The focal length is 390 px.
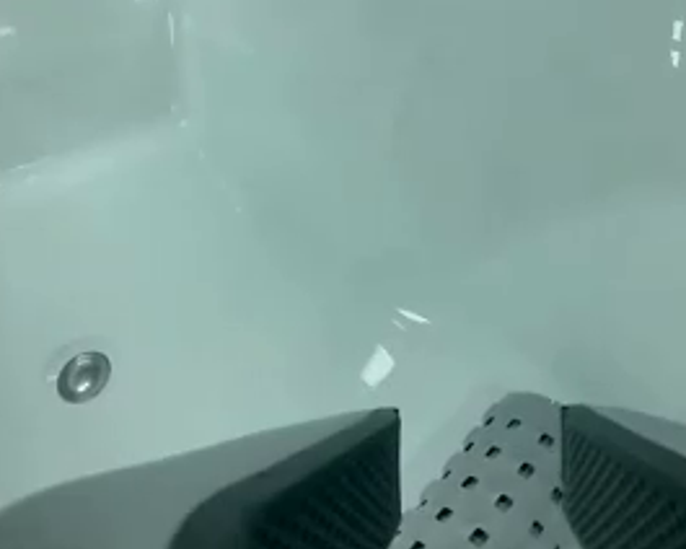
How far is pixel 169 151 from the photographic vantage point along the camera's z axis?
0.78m

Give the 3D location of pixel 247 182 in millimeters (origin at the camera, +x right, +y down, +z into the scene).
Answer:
(-163, -148, 660)

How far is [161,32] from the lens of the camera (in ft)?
2.53

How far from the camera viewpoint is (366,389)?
0.42 meters

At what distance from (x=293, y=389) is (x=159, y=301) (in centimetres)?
22.2

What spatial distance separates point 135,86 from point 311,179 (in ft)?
1.77

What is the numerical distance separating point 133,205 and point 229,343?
346 mm

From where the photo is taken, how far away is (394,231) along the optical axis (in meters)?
0.50

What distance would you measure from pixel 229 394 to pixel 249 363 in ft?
0.14

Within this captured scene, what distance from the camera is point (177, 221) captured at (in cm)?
63.6

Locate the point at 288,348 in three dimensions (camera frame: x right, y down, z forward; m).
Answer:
(-0.064, 0.085, 0.472)

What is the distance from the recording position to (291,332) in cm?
48.7

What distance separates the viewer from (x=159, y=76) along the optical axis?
81.2 centimetres

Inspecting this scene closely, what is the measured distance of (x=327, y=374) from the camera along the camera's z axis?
0.45 m

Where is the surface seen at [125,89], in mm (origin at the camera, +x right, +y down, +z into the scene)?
(-491, -371, 793)

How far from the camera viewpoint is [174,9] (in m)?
0.75
